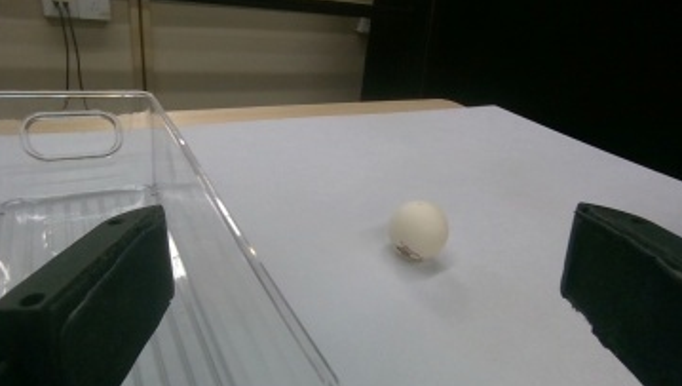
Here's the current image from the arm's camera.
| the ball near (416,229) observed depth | 26.1cm |
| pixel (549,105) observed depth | 104.1cm |
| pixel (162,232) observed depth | 7.4cm |
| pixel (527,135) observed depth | 57.6cm |
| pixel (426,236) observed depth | 26.0cm |
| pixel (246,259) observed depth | 14.3cm |
